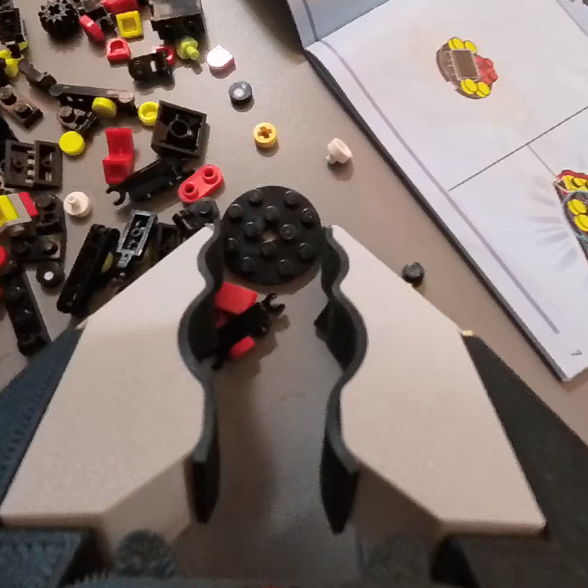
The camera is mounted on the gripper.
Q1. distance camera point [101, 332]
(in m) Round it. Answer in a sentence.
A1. Point [101, 332] sits about 0.09 m away.

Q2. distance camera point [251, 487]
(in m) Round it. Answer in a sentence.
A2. Point [251, 487] sits about 0.14 m away.

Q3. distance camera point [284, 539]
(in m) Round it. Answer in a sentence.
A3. Point [284, 539] sits about 0.14 m away.

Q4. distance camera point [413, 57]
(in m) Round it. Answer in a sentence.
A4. Point [413, 57] sits about 0.17 m away.

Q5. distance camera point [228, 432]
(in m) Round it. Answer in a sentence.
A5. Point [228, 432] sits about 0.14 m away.

